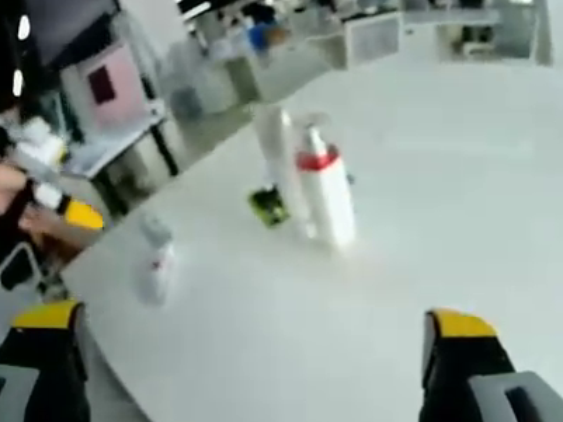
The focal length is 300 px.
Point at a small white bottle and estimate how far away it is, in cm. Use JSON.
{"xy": [319, 163], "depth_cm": 29.6}
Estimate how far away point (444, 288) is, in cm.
24.2
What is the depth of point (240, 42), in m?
3.095
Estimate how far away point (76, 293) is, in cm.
43.3
